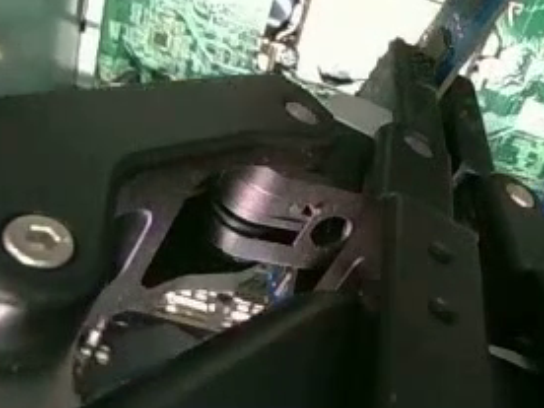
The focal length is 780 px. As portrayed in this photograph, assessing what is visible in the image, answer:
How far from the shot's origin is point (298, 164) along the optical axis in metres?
0.11

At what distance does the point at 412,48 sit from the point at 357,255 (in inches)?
3.02

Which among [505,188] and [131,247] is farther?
[505,188]

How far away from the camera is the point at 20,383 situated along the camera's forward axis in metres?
0.08

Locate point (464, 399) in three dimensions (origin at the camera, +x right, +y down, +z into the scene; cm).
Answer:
(1.8, 1.9, 7.5)

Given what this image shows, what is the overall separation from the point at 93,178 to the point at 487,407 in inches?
1.86

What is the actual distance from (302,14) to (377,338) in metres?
0.17

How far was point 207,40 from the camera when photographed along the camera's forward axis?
0.25 m

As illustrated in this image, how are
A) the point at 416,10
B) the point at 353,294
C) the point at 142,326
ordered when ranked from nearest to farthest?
the point at 353,294 → the point at 416,10 → the point at 142,326

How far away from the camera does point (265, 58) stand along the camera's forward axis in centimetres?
24.9

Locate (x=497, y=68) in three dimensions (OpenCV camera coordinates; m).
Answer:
(0.071, -0.043, 0.239)

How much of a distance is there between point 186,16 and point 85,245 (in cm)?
18.2

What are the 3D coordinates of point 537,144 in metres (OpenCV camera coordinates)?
(0.089, -0.020, 0.254)

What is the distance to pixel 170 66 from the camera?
260 millimetres

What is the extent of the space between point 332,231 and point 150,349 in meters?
0.14

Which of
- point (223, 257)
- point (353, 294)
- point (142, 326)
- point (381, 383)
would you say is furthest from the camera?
point (142, 326)

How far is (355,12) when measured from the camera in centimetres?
23.2

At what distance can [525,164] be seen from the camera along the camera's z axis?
0.851 ft

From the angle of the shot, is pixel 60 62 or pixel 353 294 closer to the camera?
pixel 353 294

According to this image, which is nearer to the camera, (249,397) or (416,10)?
(249,397)

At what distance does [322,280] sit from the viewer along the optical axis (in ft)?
0.38

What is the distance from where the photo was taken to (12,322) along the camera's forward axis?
2.83 inches
